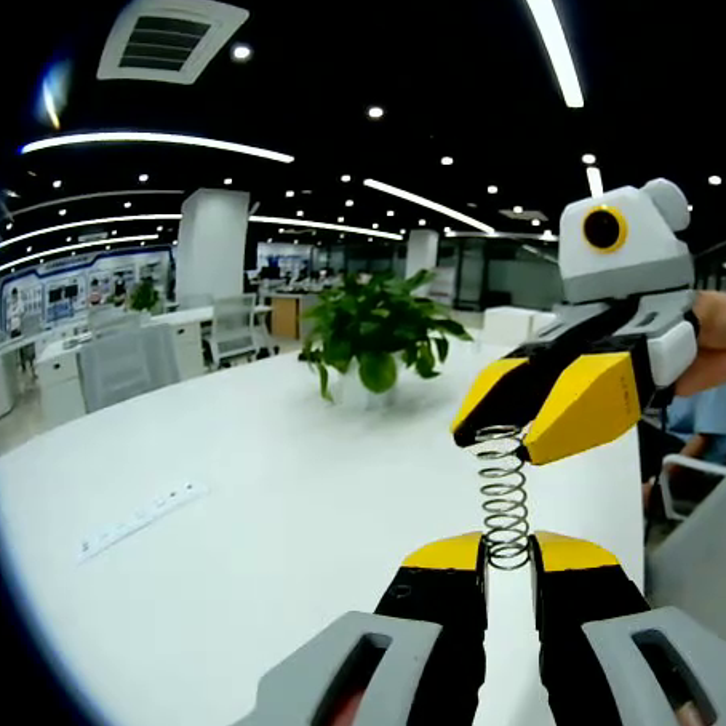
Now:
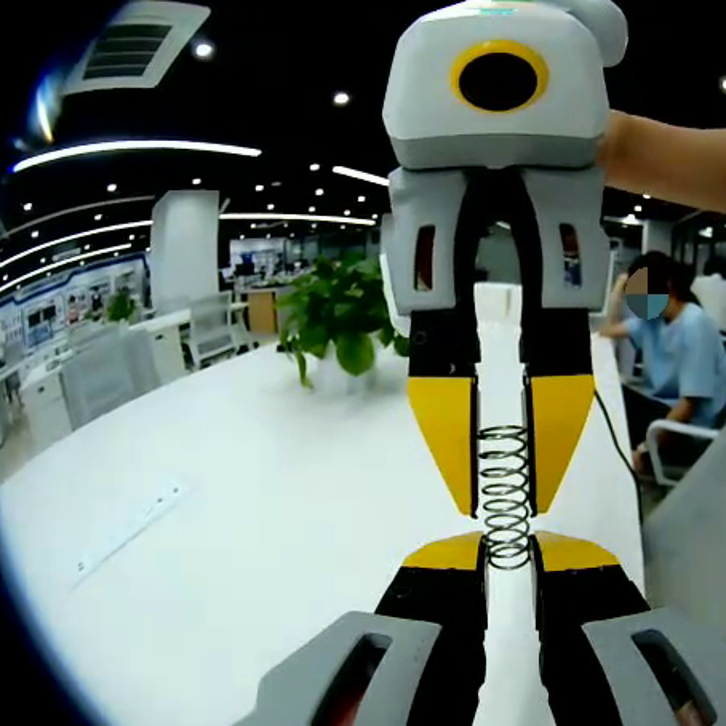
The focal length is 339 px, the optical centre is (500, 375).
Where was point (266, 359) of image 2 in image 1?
[287, 367]
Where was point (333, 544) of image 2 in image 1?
[344, 556]
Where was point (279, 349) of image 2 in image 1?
[300, 357]
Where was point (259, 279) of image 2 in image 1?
[284, 283]
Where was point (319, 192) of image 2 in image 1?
[348, 203]
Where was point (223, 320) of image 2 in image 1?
[245, 322]
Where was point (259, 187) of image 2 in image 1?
[290, 193]
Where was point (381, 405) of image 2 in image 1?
[400, 423]
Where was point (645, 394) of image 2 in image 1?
[660, 427]
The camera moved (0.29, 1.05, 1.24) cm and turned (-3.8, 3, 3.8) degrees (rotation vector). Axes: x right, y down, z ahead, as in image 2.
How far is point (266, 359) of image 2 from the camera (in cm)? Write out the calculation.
In image 1: (287, 367)
Lens distortion: too large to triangulate
Depth by eye ≈ 88.7 cm
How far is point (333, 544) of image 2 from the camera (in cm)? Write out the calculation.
In image 1: (344, 556)
Lens distortion: too large to triangulate
Depth by eye ≈ 30.0 cm
